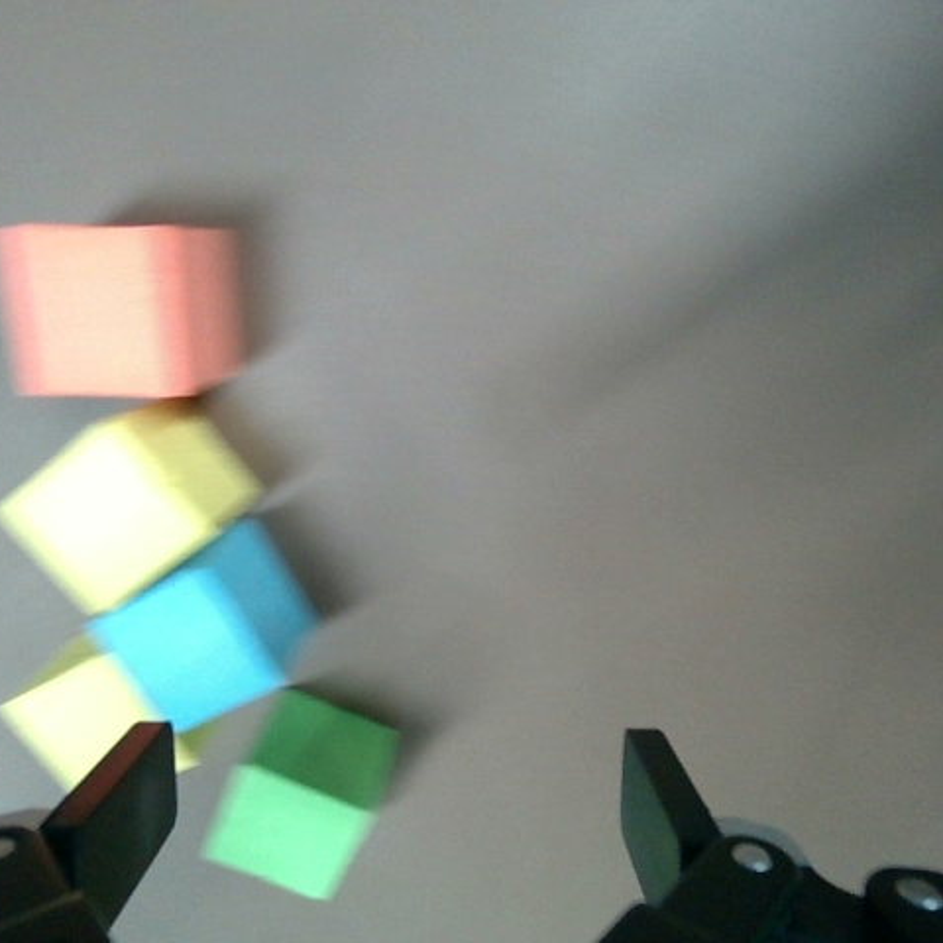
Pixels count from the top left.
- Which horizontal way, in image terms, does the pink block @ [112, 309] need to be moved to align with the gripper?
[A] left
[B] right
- B
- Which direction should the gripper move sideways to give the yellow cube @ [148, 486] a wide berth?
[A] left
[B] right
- B
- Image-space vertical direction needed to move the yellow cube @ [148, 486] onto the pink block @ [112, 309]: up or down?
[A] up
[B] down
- A
